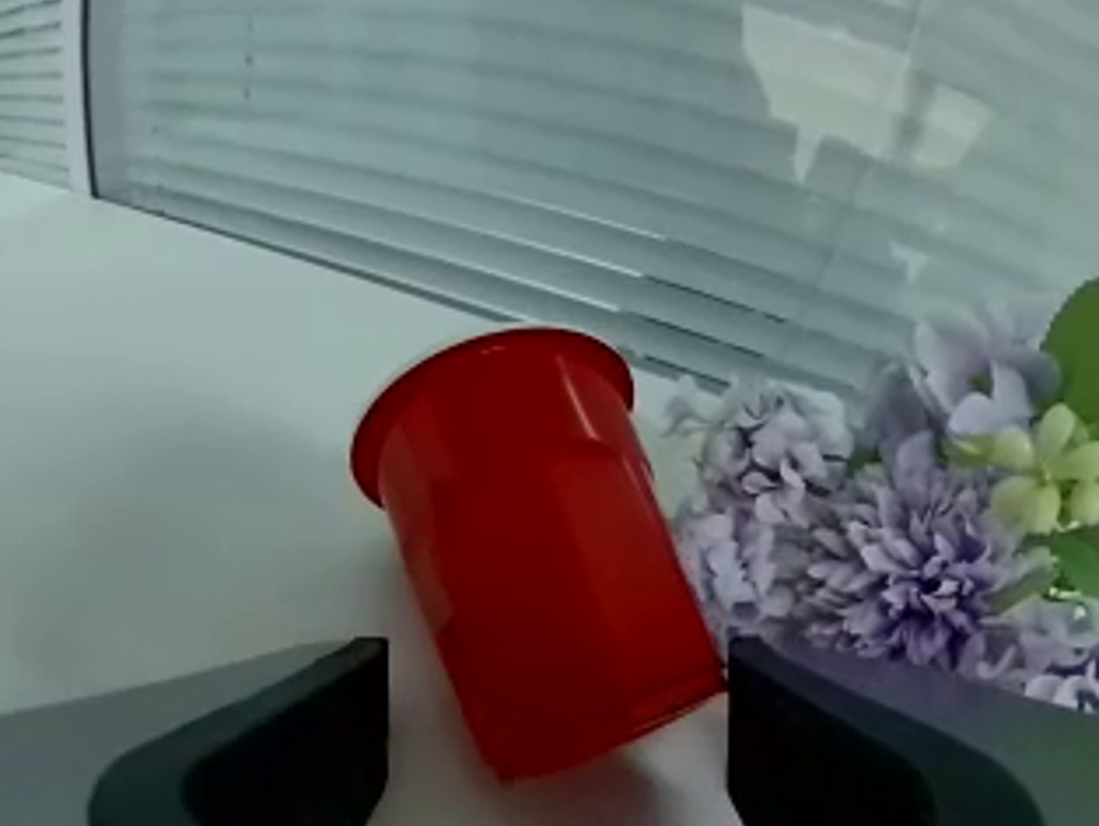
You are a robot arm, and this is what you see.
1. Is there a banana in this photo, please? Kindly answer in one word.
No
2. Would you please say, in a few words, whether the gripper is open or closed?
The gripper is open
3. Across, is the red cup at (533, 530) bigger than 100 millimeters? Return a boolean.
False
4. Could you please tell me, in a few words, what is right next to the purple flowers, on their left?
A red cup
